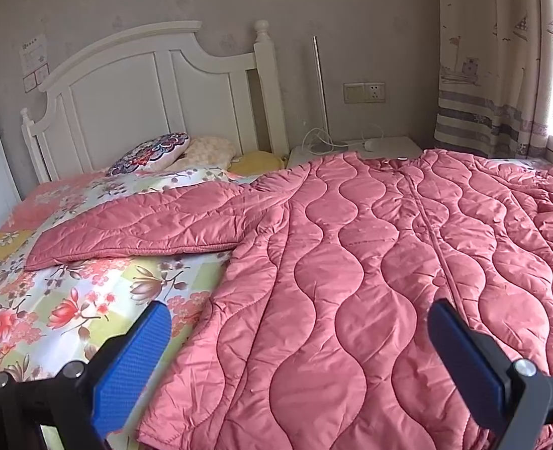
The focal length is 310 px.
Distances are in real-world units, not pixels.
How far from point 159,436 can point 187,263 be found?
11.24 inches

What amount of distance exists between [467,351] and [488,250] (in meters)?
0.294

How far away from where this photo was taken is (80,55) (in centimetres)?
118.0

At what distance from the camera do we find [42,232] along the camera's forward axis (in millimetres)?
523

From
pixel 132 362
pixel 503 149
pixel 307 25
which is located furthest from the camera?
pixel 307 25

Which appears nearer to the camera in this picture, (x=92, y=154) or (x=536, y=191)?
(x=536, y=191)

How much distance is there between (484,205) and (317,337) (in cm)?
32.1

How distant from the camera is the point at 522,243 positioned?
11.61 inches

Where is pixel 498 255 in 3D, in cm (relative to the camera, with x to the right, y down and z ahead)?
(25.2, 3.7, 28.8)

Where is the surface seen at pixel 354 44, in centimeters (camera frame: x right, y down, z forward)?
(31.2, -75.2, 110.6)

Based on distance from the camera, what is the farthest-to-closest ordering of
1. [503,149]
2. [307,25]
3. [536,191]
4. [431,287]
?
[307,25]
[503,149]
[536,191]
[431,287]

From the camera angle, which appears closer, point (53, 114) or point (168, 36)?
point (168, 36)

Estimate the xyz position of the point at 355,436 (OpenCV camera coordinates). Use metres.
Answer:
(0.053, 0.150, 0.178)

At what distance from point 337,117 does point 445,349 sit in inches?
51.49

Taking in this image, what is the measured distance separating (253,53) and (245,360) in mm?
1205

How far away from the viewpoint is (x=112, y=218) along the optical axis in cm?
47.1

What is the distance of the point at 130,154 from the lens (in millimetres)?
1201

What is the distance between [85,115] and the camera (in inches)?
53.23

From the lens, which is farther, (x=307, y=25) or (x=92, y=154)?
(x=92, y=154)

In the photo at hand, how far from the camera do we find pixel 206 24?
1.126 metres

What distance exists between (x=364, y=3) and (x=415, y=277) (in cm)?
121.8

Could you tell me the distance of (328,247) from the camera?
14.53 inches

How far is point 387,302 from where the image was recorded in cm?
27.2
